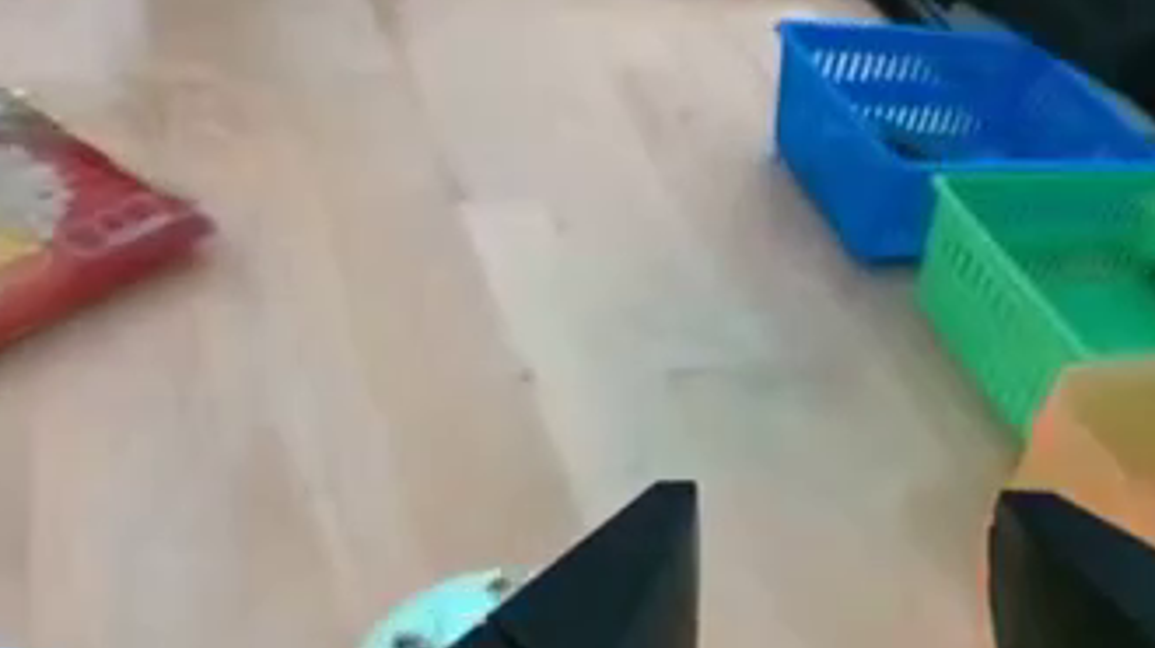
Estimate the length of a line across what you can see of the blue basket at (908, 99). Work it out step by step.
Real size ≈ 16.6 cm
Edges: (778, 141), (1153, 141)
Size in pixels = 1153 - 778 = 375 px
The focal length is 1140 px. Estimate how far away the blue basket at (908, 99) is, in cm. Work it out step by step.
Distance = focal length · real size / size in pixels = 1140 · 16.6 / 375 = 50.5 cm
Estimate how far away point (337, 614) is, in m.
0.287
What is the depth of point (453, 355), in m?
0.366
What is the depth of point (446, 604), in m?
0.266
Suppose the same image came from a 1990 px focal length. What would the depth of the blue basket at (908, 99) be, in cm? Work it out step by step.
Distance = focal length · real size / size in pixels = 1990 · 16.6 / 375 = 88.1 cm
